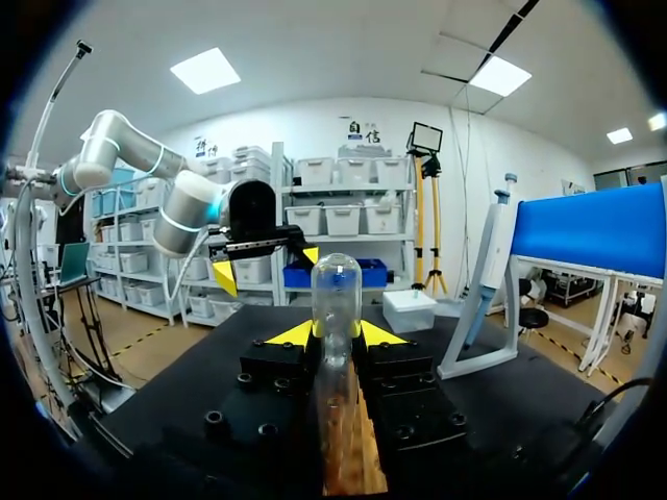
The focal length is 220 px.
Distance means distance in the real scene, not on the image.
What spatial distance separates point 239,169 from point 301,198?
0.713 meters

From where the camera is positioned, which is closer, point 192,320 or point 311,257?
point 311,257

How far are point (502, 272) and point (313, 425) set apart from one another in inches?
11.60

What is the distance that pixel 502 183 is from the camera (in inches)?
88.26

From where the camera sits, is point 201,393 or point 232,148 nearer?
point 201,393

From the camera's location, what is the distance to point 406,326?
1.502 ft

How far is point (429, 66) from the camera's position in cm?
152.4

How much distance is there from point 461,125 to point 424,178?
1.148 metres

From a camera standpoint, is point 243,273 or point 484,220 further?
point 484,220

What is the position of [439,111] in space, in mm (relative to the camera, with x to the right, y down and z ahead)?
(1293, -1672, 2230)

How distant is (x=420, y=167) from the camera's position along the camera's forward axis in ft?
5.332

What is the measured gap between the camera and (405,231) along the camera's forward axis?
7.052 ft

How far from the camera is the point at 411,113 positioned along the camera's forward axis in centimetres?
224.3

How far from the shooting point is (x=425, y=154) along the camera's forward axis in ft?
5.199

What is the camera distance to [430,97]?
82.77 inches

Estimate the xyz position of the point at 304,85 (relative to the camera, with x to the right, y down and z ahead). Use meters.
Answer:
(-0.374, -1.772, 2.005)

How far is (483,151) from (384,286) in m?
2.232
